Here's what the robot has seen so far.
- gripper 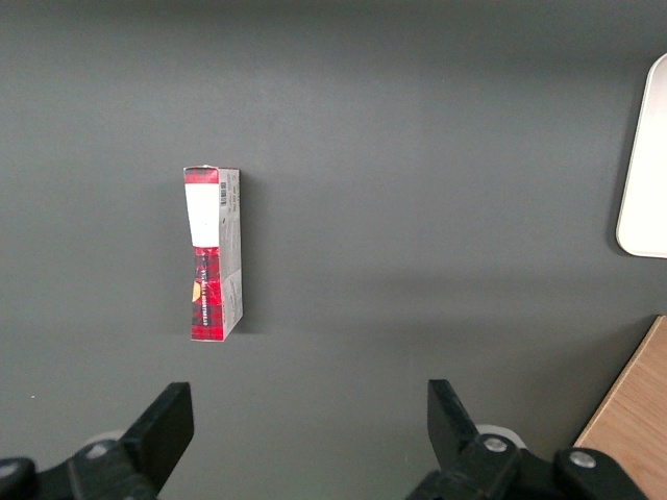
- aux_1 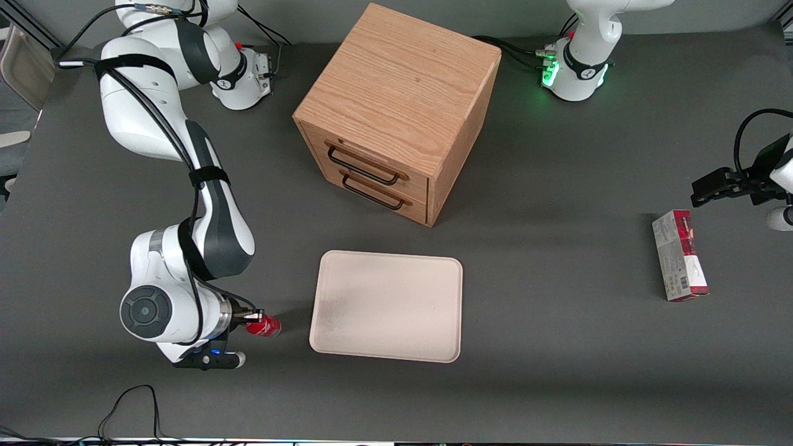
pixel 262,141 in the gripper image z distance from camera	51.8 centimetres
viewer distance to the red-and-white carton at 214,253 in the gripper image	45.4 centimetres
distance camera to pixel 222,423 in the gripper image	60.7 centimetres
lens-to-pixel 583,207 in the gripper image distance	53.2 centimetres
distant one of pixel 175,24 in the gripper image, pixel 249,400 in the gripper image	pixel 249,400 in the gripper image
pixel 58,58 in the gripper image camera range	49.8 centimetres
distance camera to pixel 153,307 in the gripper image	56.7 centimetres
